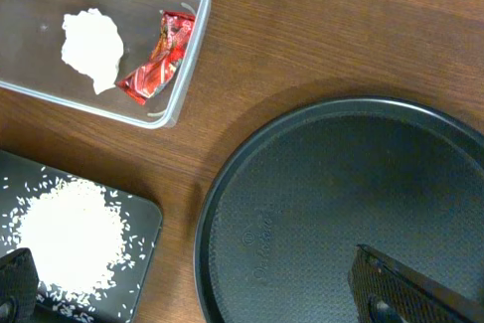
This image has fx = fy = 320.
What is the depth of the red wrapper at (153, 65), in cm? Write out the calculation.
Physical size ~ 11.6 cm
Opposite edges: (133, 97), (188, 14)
Size in pixels = sqrt((188 - 133)**2 + (97 - 14)**2) = 100 px
Depth = focal length * physical size / size in pixels = 320 * 11.6 / 100 = 37.1 cm
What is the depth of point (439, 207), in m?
0.355
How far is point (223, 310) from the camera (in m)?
0.375
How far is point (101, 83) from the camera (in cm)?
38.6
